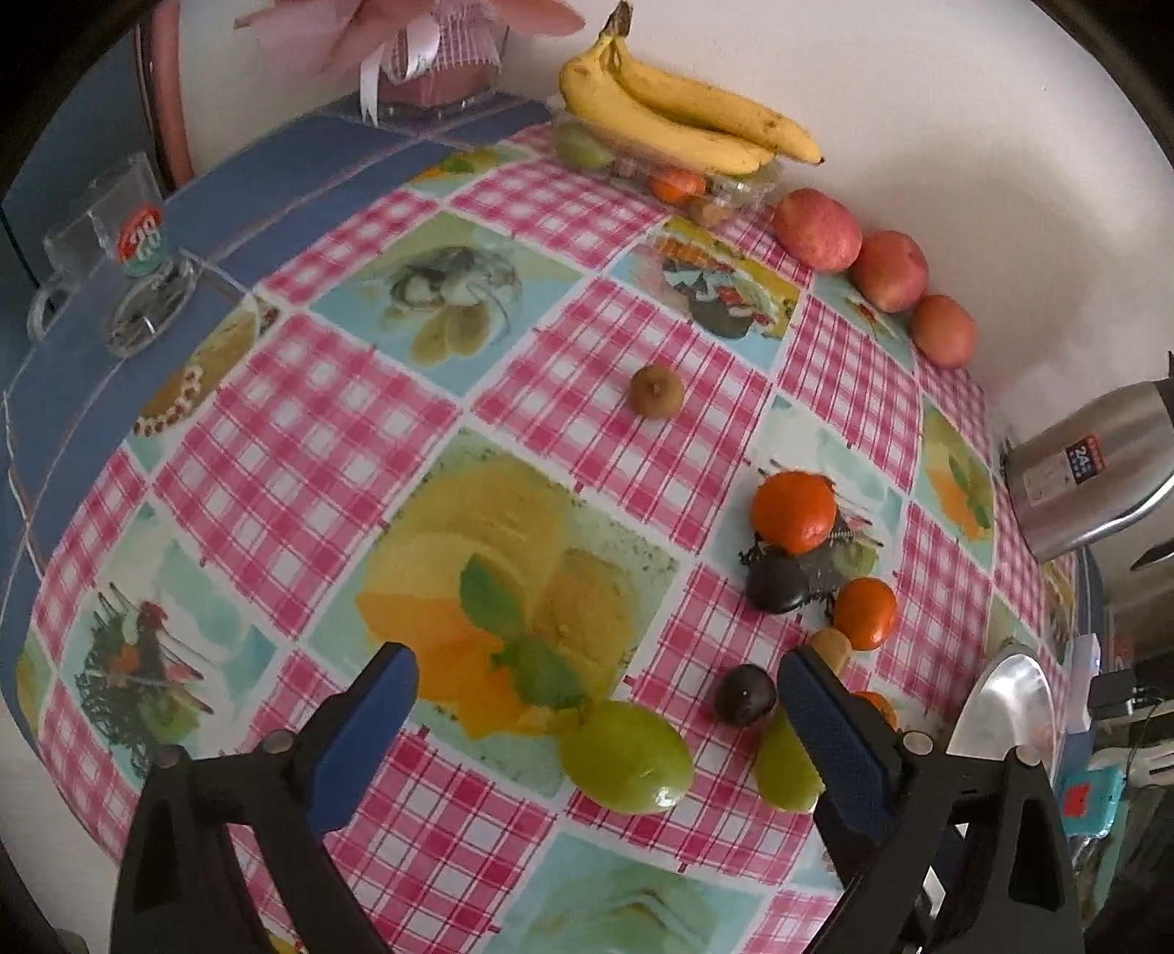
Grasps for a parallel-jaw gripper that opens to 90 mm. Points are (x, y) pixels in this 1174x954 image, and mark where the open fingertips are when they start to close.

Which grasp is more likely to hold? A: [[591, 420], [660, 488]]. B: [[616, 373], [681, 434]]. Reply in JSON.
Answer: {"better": "B", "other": "misses"}

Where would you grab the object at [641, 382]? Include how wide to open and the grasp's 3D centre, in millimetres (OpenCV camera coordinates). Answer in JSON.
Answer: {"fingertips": [[608, 376], [693, 429]], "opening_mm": 48, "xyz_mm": [26, -55, 210]}

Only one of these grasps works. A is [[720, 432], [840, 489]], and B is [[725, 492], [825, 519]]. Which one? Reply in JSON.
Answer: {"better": "B", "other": "misses"}

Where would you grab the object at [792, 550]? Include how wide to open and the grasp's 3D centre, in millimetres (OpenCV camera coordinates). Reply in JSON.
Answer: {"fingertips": [[713, 511], [834, 550]], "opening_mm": 72, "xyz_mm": [87, 7, 200]}

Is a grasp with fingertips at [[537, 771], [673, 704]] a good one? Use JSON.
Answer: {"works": true}

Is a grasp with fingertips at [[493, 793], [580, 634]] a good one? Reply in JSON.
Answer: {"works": false, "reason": "slips"}

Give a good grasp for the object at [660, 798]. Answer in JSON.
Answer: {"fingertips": [[577, 820], [654, 684]]}

